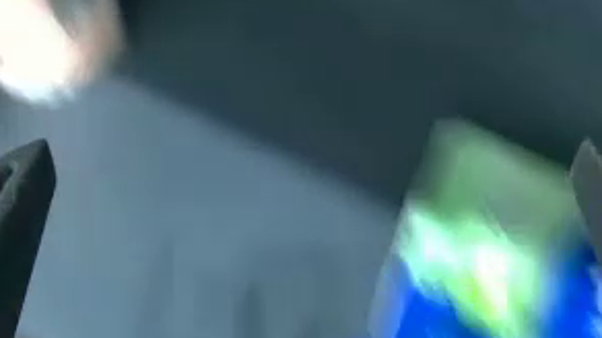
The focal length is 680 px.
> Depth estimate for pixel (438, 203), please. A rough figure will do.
I'd estimate 0.29 m.
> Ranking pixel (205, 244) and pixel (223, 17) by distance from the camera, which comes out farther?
My answer is pixel (223, 17).
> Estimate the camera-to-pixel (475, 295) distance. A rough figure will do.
The camera is 0.25 m from pixel (475, 295).
